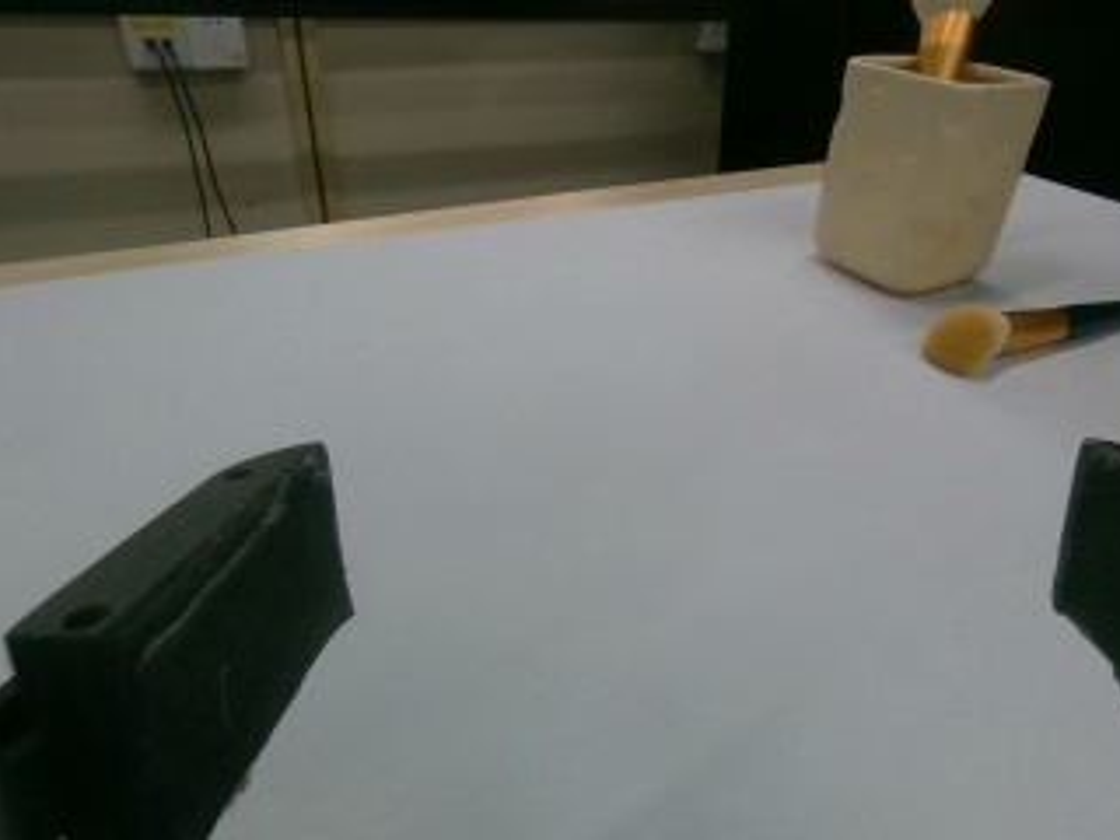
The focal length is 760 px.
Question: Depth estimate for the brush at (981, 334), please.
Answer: 0.336 m

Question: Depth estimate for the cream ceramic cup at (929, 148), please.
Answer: 0.366 m

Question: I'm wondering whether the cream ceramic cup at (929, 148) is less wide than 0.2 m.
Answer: yes

